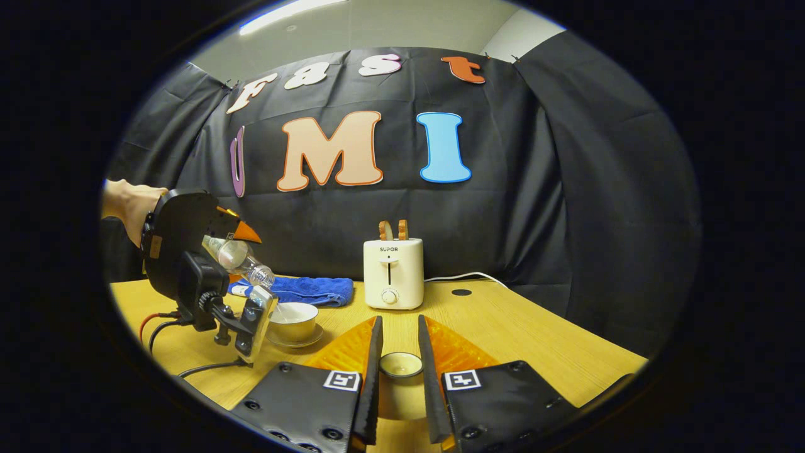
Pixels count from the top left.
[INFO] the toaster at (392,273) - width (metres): 0.132
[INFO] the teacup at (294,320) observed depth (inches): 8.8
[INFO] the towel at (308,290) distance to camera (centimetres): 45.7
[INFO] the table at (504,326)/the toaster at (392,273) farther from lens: toaster
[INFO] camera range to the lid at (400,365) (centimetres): 9.7
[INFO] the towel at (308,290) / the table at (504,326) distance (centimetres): 46.1
